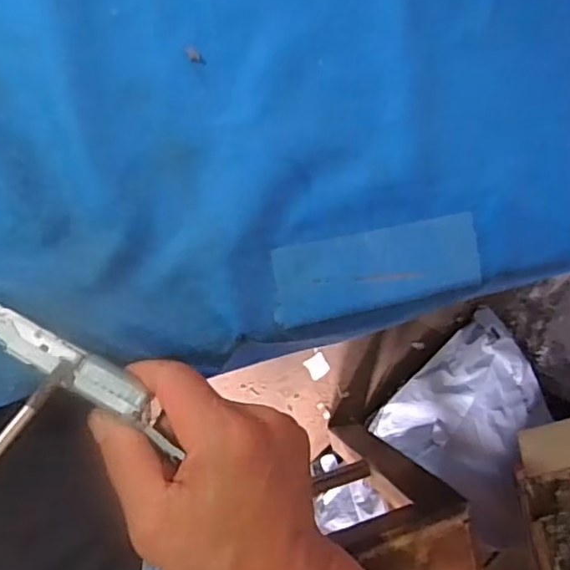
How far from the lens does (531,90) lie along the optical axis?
13.63 inches

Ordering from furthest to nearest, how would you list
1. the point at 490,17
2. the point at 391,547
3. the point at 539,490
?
the point at 539,490
the point at 391,547
the point at 490,17

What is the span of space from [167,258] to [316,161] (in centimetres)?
9.2

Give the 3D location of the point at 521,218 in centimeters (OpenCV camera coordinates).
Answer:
(13.1, -3.7, 34.1)

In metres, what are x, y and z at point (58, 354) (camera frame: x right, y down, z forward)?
(-0.105, 0.033, 0.292)

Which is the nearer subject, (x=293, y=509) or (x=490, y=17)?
(x=293, y=509)

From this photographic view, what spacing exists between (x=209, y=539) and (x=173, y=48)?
0.778 ft

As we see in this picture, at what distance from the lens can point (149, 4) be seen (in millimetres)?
325

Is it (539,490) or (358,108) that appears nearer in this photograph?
(358,108)

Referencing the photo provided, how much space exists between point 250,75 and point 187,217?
0.08m

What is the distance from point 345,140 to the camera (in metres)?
0.33

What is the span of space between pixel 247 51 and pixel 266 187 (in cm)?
7.0

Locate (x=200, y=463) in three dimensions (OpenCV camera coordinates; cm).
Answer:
(-3.7, 7.7, 26.5)

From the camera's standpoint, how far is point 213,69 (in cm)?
32.7

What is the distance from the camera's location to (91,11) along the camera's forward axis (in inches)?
12.59

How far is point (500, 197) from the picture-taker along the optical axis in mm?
339

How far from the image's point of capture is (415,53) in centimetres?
33.7

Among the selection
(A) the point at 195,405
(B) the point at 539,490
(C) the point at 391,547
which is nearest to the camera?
(A) the point at 195,405

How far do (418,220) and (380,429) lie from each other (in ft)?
2.22

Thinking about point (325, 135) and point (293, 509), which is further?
point (325, 135)

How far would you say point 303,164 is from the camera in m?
0.33

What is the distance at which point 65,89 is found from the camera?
31.8 centimetres

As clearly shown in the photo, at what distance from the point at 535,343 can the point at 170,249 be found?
80.8 cm
